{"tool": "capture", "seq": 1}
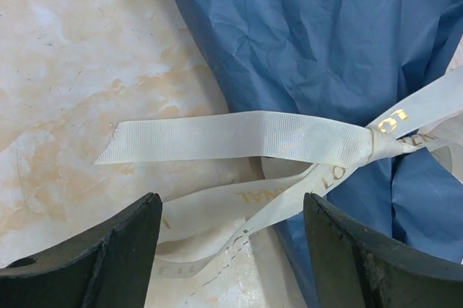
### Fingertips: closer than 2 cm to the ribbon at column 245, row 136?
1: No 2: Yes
1: No

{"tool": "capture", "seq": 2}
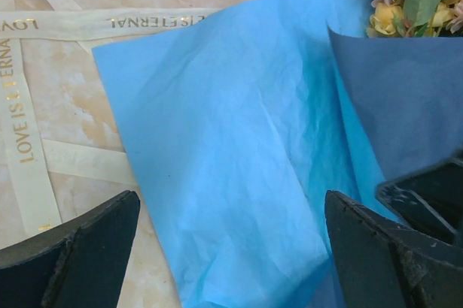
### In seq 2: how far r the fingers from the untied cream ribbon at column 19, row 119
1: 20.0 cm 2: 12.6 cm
1: 20.0 cm

